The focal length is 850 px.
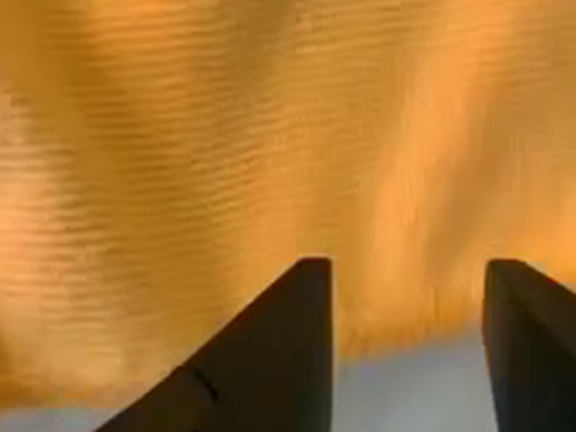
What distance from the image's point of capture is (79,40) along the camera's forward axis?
139 mm

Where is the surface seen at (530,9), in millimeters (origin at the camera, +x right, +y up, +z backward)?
(43, 37, -146)

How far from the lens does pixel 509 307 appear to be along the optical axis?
9.2 centimetres

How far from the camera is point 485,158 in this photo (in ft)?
0.496

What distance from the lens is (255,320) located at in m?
0.086

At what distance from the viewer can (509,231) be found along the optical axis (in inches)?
6.11

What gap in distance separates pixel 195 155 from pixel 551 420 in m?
0.081

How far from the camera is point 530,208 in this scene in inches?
6.09

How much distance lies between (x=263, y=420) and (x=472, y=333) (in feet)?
0.346

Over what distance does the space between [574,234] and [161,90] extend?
0.080 metres

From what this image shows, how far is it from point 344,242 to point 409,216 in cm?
1.3

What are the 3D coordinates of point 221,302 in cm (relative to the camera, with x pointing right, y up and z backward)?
(-1.1, -1.5, -14.8)

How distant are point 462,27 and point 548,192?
0.114 feet

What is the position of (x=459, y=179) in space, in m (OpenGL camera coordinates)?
(0.031, 0.007, -0.151)

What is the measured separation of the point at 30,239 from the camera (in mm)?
139

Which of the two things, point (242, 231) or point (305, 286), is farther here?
point (242, 231)

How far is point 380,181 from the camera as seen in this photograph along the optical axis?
0.150 metres

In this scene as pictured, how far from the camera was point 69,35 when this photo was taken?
13.8 cm

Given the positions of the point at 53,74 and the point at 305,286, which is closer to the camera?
the point at 305,286

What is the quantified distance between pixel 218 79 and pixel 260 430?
87mm
